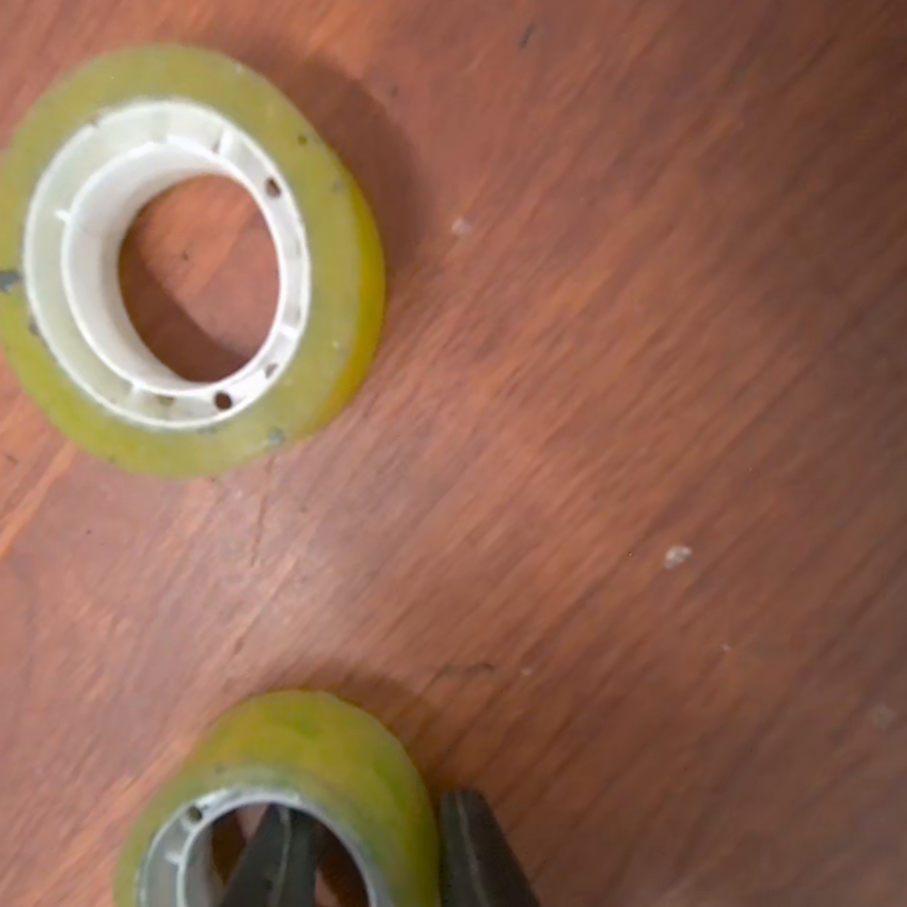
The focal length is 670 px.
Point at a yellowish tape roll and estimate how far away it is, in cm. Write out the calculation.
Location: (158, 116)
Edges: (81, 68), (272, 450)
Size in the image = sqrt((272 - 81)**2 + (450 - 68)**2) = 427 px
True size ~ 4.6 cm
Distance = focal length * true size / size in the image = 670 * 4.6 / 427 = 7.2 cm
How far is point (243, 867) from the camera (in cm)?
7.8
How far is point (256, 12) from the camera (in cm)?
8.8
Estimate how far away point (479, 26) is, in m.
0.08
